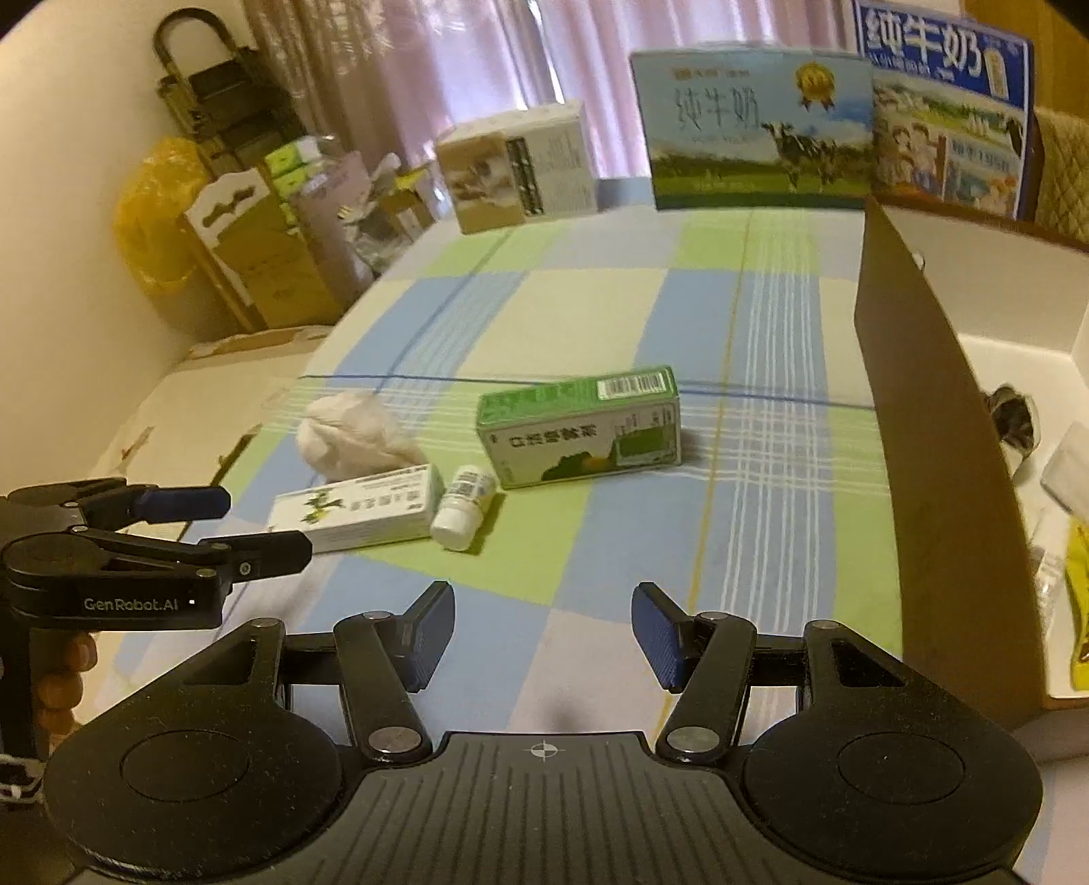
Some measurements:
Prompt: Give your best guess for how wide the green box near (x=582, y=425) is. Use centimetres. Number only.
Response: 6.1

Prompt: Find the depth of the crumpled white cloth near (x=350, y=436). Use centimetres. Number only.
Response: 30.1

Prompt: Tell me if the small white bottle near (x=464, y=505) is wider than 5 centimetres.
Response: no

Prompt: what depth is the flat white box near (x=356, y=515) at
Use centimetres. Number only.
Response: 30.0

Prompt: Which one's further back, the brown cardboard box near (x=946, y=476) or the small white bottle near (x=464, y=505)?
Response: small white bottle

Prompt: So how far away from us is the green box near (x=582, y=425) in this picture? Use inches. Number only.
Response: 11.0

